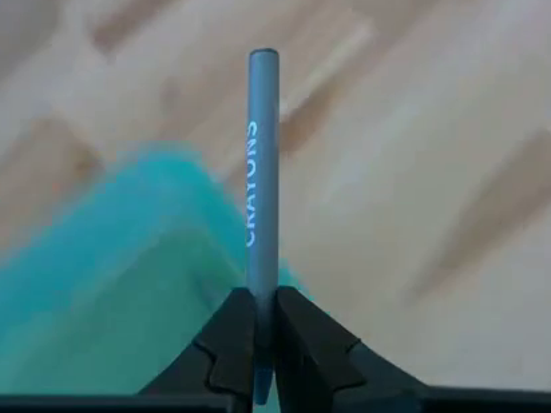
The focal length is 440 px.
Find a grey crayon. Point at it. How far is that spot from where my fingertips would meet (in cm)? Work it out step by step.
Where the fingertips would meet: at (266, 311), depth ≈ 11.0 cm
Grey crayon: at (264, 75), depth ≈ 9.7 cm
Forward = object depth - fingertip depth = 9.7 - 11.0 = -1.3 cm
Right of the fingertips ≈ -0.2 cm
Down from the fingertips ≈ -5.5 cm
Straight-line distance = √(forward² + right² + down²) = √((-1.3)² + (-0.2)² + (-5.5)²) = 5.7 cm
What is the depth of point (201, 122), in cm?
22.0
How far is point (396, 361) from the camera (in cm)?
20.1
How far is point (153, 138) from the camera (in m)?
0.219
